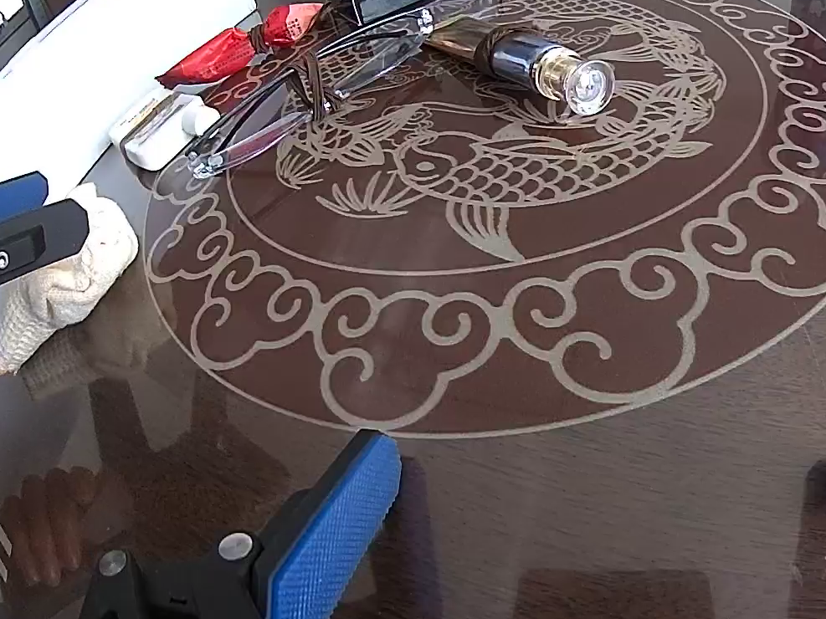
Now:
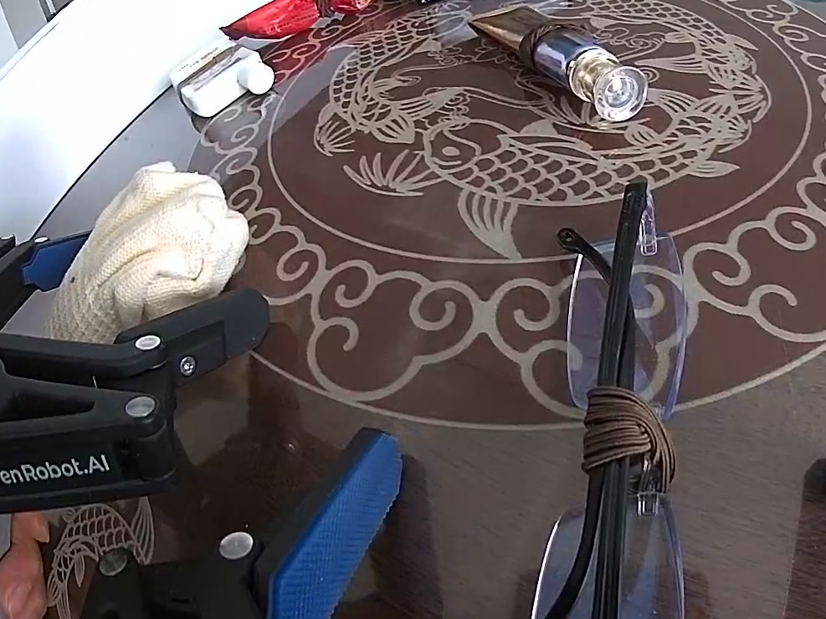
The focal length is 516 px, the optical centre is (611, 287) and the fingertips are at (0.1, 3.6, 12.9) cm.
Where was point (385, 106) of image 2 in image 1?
[345, 132]
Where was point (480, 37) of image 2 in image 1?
[427, 51]
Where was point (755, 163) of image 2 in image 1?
[725, 139]
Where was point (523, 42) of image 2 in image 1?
[478, 50]
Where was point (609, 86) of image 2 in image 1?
[579, 82]
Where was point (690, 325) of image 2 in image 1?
[704, 297]
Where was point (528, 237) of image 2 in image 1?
[526, 238]
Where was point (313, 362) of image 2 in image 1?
[330, 400]
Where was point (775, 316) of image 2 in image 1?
[778, 276]
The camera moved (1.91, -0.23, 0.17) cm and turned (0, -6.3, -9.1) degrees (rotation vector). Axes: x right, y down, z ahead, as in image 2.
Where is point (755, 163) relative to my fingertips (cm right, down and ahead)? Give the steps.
In image 1: (725, 139)
Lens distortion: small
Corrected for the turn = (725, 139) rotated by (0, 6.3, 9.1) degrees = (809, 159)
Shift in x = 809 - 755 = 54 px
Pixels from centre = 809 - 611 = 198 px
Depth = (focal length * move right - pixels from centre * move ahead) / shift = (516 * 1.91 - 198 * 0.17) / 54 = (985.56 - 33.66) / 54 = 951.9 / 54 = 17.6 cm
Right of the camera: about 5.1 cm
Down from the camera: about -4.5 cm
From the fingertips = (right, down, depth) - fingertips = (5.1, -4.5, 17.6) - (0.1, 3.6, 12.9) = (5.0, -8.1, 4.7) cm
If I closed now, would that point be between the fingertips? no
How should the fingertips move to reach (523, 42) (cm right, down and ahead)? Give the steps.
In image 1: (478, 50)
Lens distortion: noticeable, but triangulation still works here
Corrected for the turn = (478, 50) rotated by (0, 6.3, 9.1) degrees = (575, 41)
Shift in x = 575 - 523 = 52 px
Pixels from centre = 575 - 611 = -36 px
Depth = (focal length * move right - pixels from centre * move ahead) / shift = (516 * 1.91 - (-36) * 0.17) / 52 = (985.56 - (-6.12)) / 52 = 991.68 / 52 = 19.1 cm
Right of the camera: about -3.6 cm
Down from the camera: about -10.0 cm
From the fingertips = (right, down, depth) - fingertips = (-3.6, -10.0, 19.1) - (0.1, 3.6, 12.9) = (-3.7, -13.6, 6.2) cm
If I closed now, would that point be between the fingertips? no
